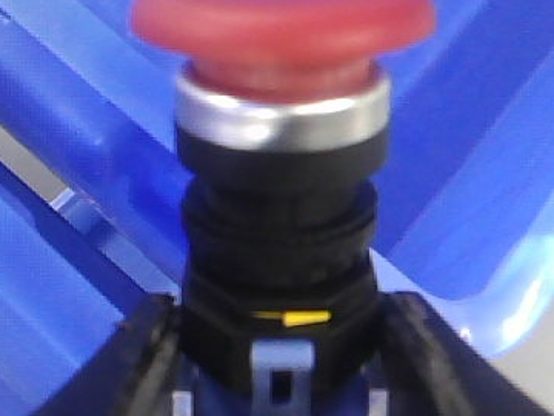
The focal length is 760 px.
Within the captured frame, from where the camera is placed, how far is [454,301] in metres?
0.202

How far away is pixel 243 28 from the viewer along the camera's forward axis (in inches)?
3.45

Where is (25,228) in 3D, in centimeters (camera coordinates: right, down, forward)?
(-6.1, 0.5, 18.3)

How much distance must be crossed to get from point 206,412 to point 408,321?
3.0cm

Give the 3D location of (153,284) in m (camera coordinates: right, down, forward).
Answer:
(-0.057, 0.035, 0.350)

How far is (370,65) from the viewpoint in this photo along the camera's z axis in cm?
9.8

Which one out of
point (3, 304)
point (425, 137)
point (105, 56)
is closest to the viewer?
point (3, 304)

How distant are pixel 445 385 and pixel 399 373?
0.011 meters

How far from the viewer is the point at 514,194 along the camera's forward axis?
0.255 metres

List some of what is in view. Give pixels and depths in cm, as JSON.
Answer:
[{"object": "red button", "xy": [277, 28], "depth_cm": 8.7}]

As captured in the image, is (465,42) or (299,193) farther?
(465,42)

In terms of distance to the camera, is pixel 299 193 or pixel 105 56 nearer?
pixel 299 193

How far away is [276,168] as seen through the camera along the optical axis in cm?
9.5

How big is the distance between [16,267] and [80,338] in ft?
0.075

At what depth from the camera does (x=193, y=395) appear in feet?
0.344

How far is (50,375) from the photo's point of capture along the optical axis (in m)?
0.197

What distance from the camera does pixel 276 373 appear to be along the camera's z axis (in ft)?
0.334

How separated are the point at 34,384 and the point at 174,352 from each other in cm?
21.5
